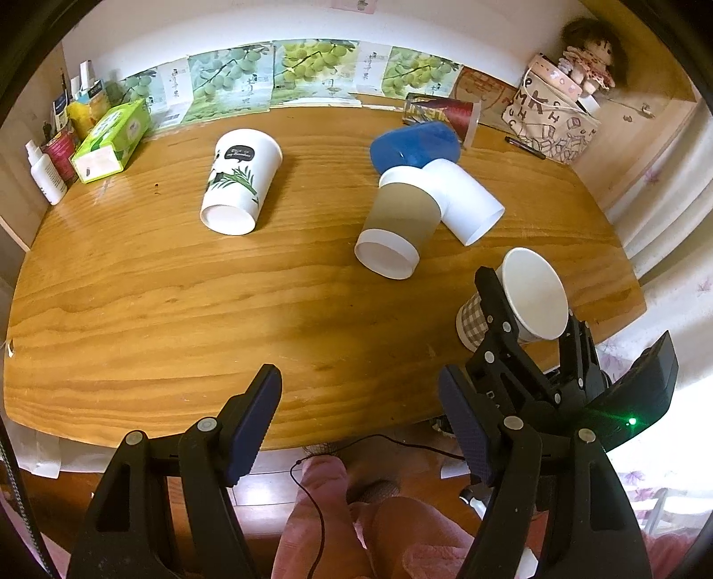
**Question:** Looking at this photo, is the plain white cup near (468, 200) or the brown-sleeved cup near (399, 222) farther from where the picture was taken?
**Answer:** the plain white cup

**Question:** Which of the blue cup near (414, 144) and the white leaf-print cup near (240, 183) is at the greater distance from the camera?
**Answer:** the blue cup

**Question:** The spot at pixel (491, 147) — depth (mm)?
**Answer:** about 402mm

**Question:** Give an estimate of the distance between the spot at pixel (264, 276) and the blue cup near (414, 144). Report lengths in mm.
**Answer:** about 208mm

**Question:** Where along the depth axis is the spot at pixel (360, 146), counting from the camera (mm)?
**Answer:** about 324mm

**Question:** How far back from the lens is the spot at pixel (395, 399) (mm)?
**Answer:** about 203mm

**Question:** Is the spot at pixel (377, 395) out past 300mm from the camera? Yes or no?
**Answer:** no

